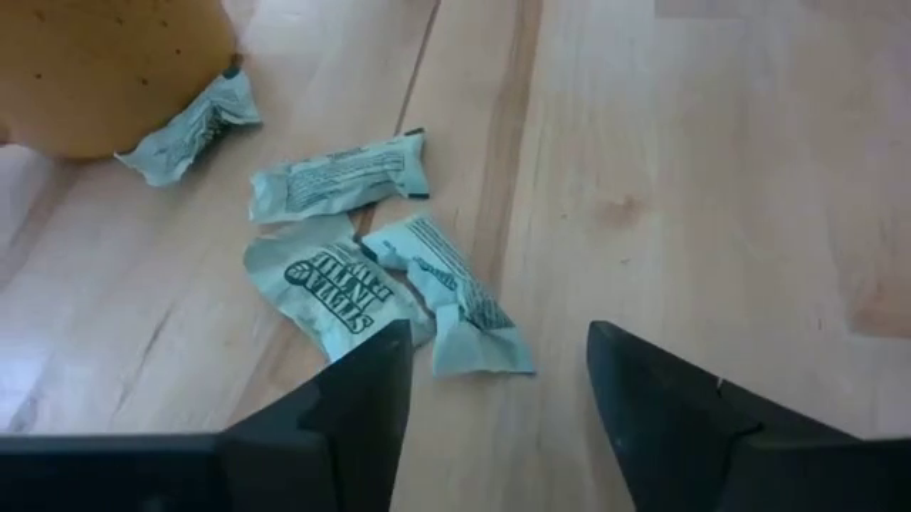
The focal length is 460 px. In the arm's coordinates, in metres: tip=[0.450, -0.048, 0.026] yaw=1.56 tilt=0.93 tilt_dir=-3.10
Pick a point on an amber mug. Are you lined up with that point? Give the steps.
Amber mug: at (98, 57)
Going straight down, the gripper lands at: (502, 355)
Error right in the picture ≈ -0.123 m
Error up in the picture ≈ 0.091 m
Picture right, in the arm's axes = (cos(yaw), sin(yaw)) = (cos(1.56), sin(1.56)) = (0.011, 1.000)
Picture up, in the arm's axes = (-sin(yaw), cos(yaw)) = (-1.000, 0.011)
Move = error right × picture right + error up × picture up = -0.123 × (0.011, 1.000) + 0.091 × (-1.000, 0.011) = (-0.092, -0.122) m
Target = tip + move = (0.450, -0.048) + (-0.092, -0.122) = (0.358, -0.170) m
Distance to move = √((-0.092)² + (-0.122)²) = 0.153 m
Lined up (within 0.02 m)? 0.153 ≥ 0.02, so no
